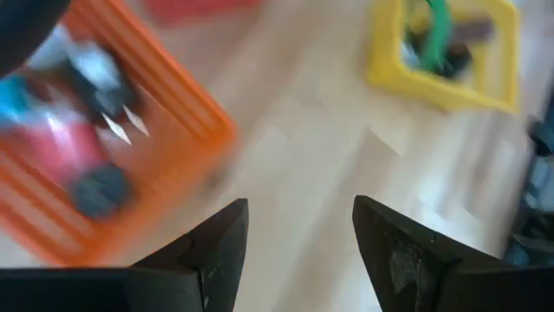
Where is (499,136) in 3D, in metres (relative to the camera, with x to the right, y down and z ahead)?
(0.277, -0.024, 0.345)

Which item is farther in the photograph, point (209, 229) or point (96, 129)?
point (96, 129)

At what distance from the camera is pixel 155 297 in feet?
0.127

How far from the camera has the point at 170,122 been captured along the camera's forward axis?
19.3cm

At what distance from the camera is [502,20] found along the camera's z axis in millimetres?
287

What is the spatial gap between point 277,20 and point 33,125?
0.638 feet

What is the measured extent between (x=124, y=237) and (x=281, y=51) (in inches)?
7.41

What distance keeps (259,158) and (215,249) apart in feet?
0.558

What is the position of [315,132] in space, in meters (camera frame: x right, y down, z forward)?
(0.034, -0.021, 0.254)

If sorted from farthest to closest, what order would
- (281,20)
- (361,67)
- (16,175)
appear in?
(361,67)
(281,20)
(16,175)

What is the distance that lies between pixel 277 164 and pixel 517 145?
33.2cm

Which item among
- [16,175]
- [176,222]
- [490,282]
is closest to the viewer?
[490,282]

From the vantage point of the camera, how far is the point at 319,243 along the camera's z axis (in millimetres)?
246

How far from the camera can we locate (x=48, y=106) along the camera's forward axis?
0.518 feet

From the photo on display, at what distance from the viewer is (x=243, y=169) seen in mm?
228

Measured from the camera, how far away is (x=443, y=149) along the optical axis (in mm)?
309

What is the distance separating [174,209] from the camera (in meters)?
0.207

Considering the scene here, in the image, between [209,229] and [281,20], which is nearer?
[209,229]

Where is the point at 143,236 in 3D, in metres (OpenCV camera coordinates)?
(-0.095, 0.057, 0.198)

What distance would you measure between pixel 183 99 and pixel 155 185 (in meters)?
0.059

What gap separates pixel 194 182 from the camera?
0.701 feet

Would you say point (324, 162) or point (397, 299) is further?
point (324, 162)

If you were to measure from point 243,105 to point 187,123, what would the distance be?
5.5cm
